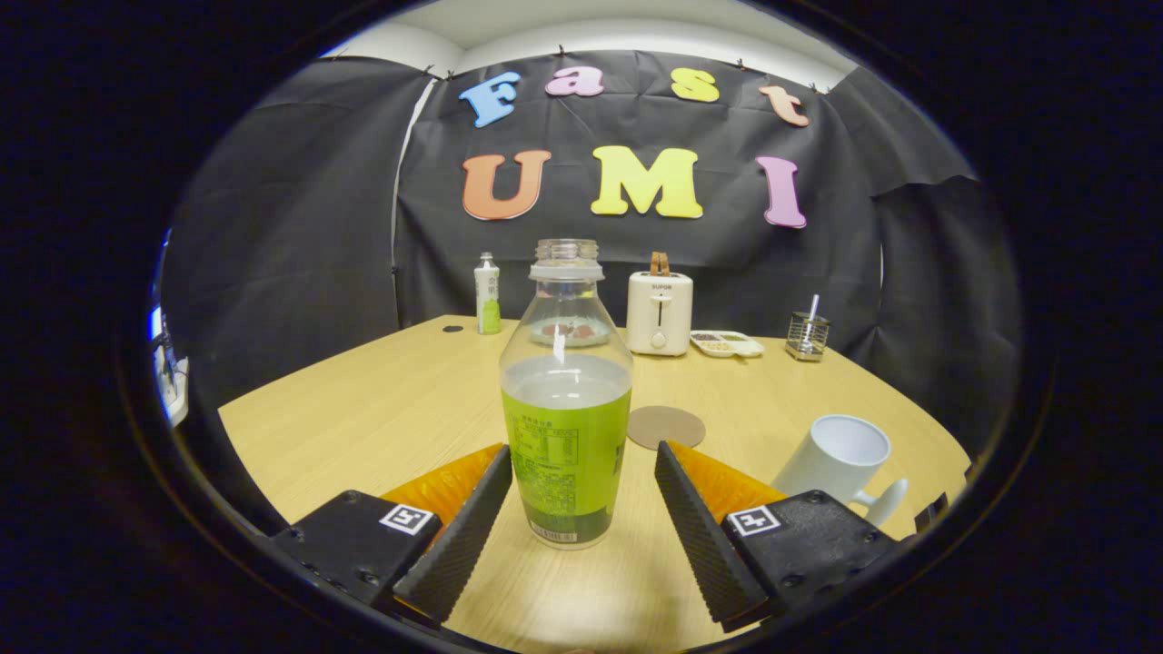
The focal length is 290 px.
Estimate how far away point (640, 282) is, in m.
0.522
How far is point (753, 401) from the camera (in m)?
0.344
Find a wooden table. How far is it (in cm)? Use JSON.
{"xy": [382, 409], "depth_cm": 28.5}
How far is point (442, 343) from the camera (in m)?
0.583
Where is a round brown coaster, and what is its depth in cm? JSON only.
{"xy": [667, 426], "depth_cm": 29.2}
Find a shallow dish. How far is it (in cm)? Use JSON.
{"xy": [726, 342], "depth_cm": 58.6}
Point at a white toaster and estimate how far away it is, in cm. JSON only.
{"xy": [660, 312], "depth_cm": 52.1}
